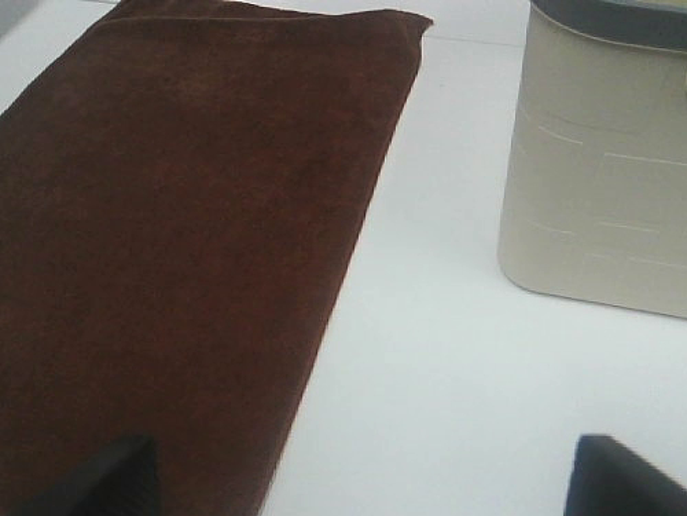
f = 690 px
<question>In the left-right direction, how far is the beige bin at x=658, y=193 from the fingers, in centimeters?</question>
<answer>right 17.0</answer>
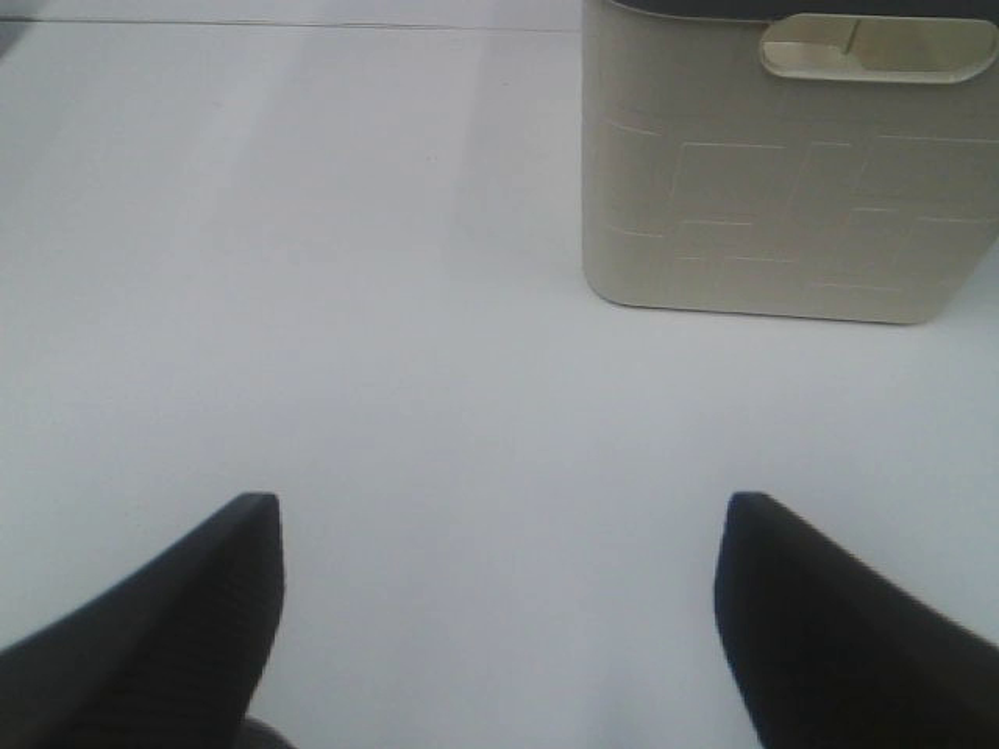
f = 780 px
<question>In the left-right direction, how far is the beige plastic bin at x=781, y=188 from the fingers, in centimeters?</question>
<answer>right 14.6</answer>
